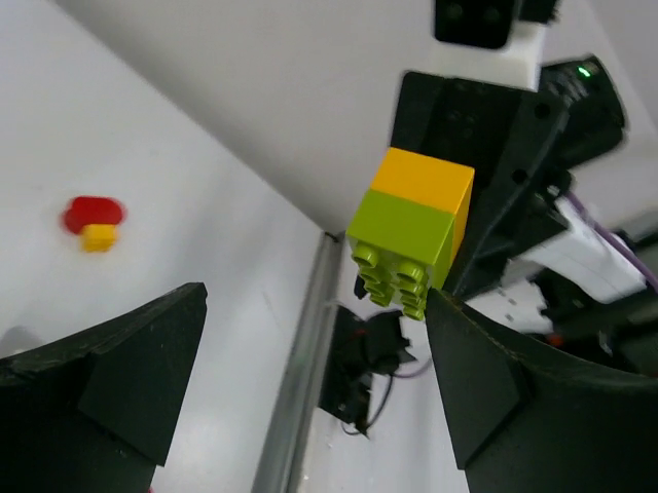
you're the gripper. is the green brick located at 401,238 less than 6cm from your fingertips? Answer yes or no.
Yes
